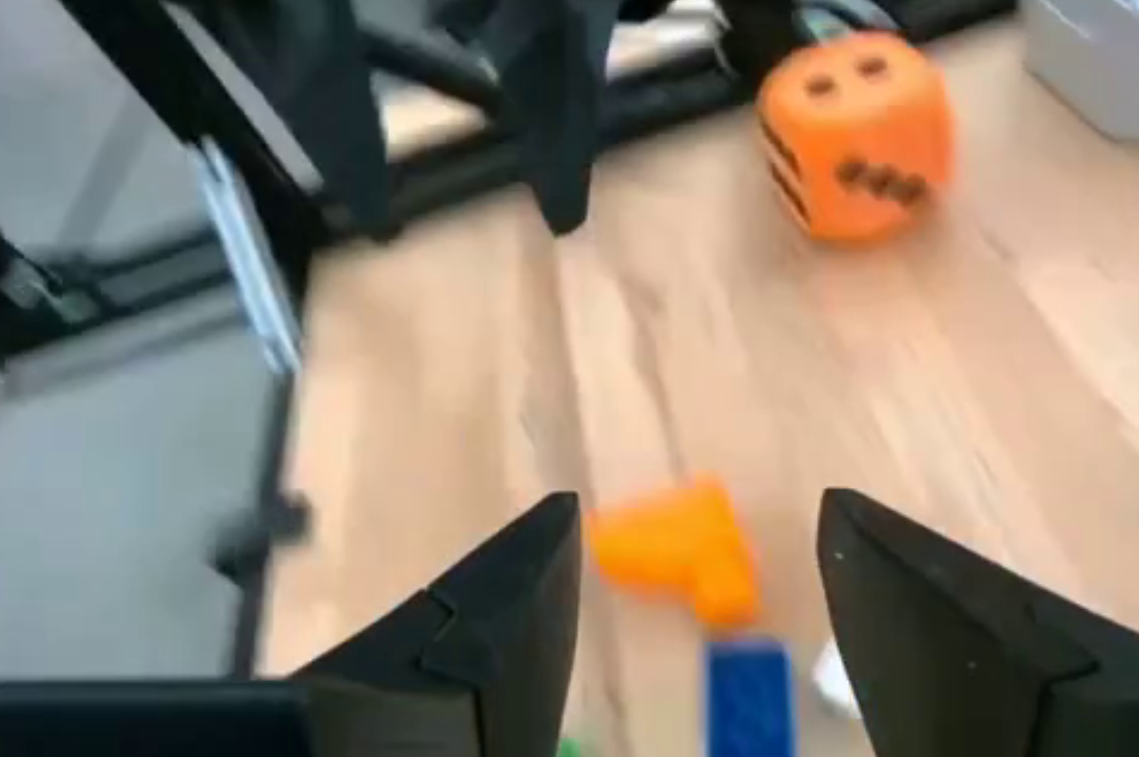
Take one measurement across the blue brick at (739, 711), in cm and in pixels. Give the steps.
Physical span ≈ 3.1 cm
Endpoints: (708, 711), (792, 711)
Apparent span = 792 − 708 = 84 px
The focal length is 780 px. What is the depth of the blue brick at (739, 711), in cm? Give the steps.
Depth = focal length × physical span / apparent span = 780 × 3.1 / 84 = 28.8 cm
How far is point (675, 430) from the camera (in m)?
0.39
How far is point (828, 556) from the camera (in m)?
0.10
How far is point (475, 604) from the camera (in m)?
0.07
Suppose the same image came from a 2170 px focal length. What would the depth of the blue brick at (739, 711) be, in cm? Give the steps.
Depth = focal length × physical span / apparent span = 2170 × 3.1 / 84 = 80.1 cm
